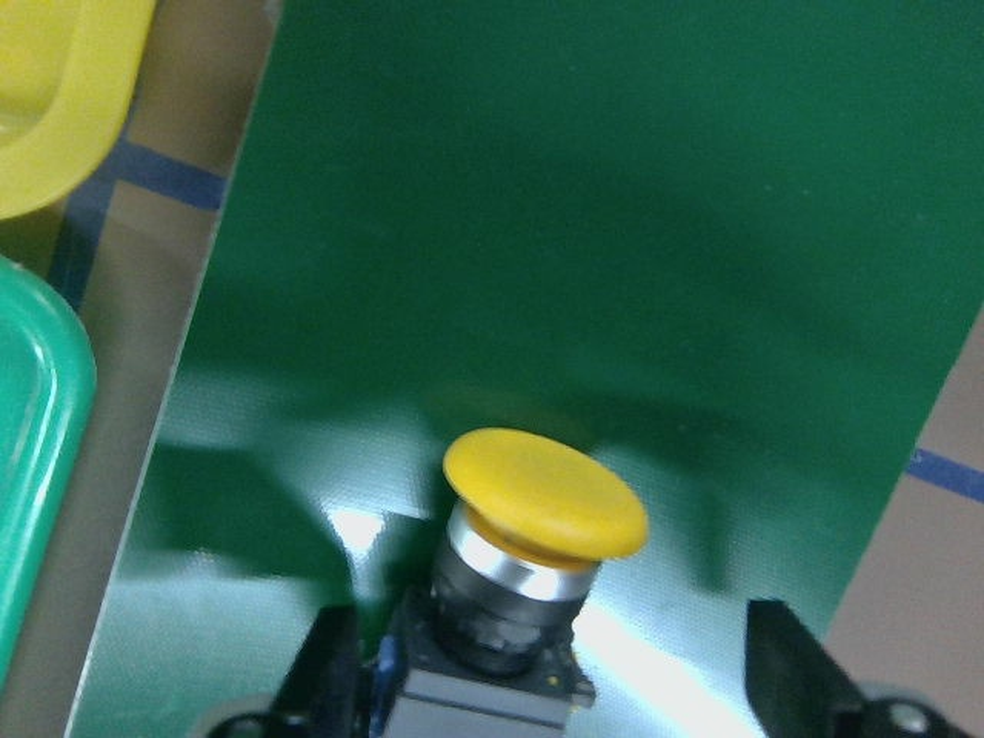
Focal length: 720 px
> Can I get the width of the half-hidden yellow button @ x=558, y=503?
1.5 in wide.
